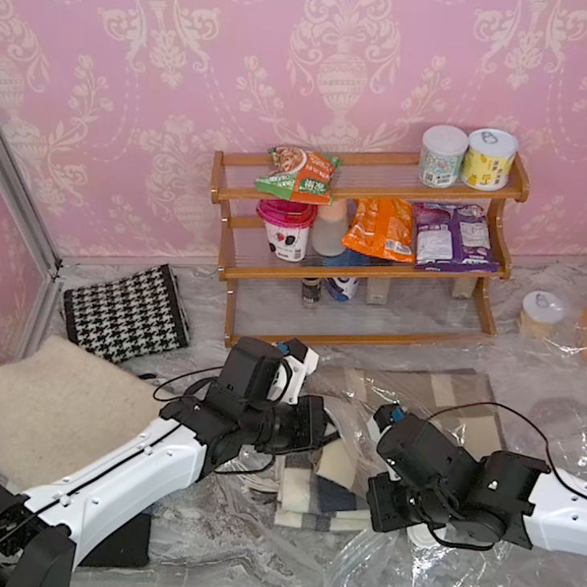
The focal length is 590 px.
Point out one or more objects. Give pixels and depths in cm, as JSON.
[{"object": "black white houndstooth scarf", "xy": [136, 315], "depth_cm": 108.6}, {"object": "wooden three-tier shelf", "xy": [286, 216], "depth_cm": 95.2}, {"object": "pink lid yogurt cup", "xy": [286, 223], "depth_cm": 94.1}, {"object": "green white cup can", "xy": [442, 167], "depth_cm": 90.0}, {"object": "purple snack bag", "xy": [452, 236], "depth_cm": 101.5}, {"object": "orange snack bag", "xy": [380, 227], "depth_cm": 102.2}]
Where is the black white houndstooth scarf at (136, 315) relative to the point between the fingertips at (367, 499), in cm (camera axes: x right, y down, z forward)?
-39.3, -25.1, 27.4
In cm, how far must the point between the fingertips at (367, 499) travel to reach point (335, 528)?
9.3
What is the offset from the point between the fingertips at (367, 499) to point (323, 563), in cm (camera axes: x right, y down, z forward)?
-6.4, 5.0, -9.1
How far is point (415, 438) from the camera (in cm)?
61.1
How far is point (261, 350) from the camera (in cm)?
68.6
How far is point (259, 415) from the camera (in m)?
0.712
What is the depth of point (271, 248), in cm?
101.5
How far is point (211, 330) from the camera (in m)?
1.118
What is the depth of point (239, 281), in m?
1.197
